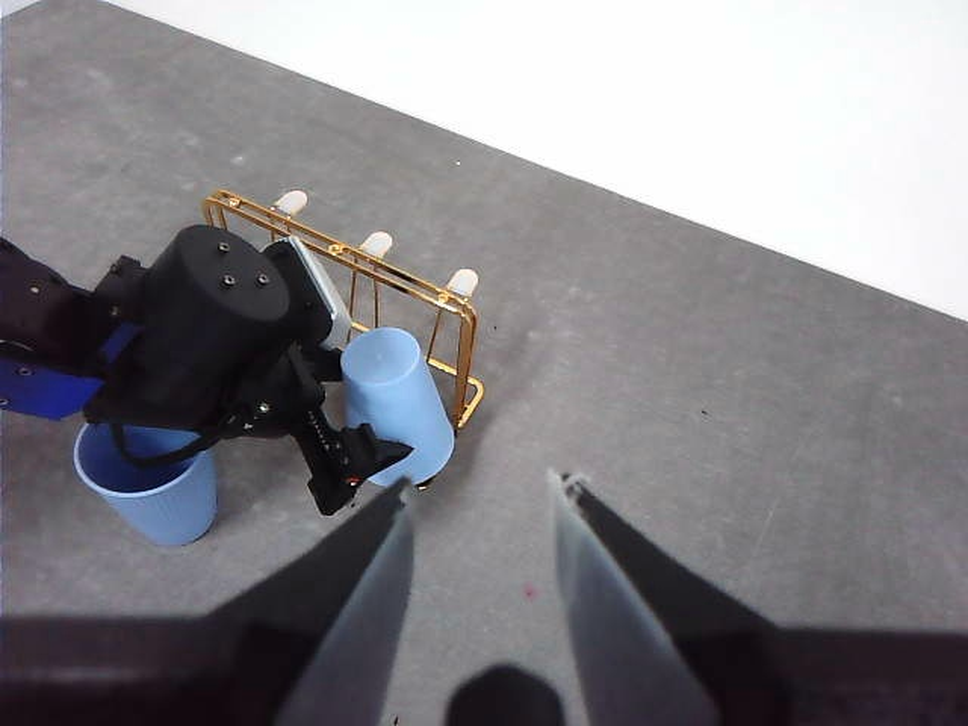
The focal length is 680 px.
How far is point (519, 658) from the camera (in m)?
0.505
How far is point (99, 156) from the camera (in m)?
0.763
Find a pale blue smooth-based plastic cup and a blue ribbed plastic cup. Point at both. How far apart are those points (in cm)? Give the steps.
Pale blue smooth-based plastic cup: at (390, 389), depth ≈ 46.1 cm
Blue ribbed plastic cup: at (167, 499), depth ≈ 44.8 cm
Difference across the image ≈ 16.1 cm
Depth difference = 46.1 - 44.8 = 1.3 cm
Distance = √(difference across the image² + depth difference²) = √(16.1² + 1.3²) = 16.2 cm
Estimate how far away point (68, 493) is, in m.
0.529
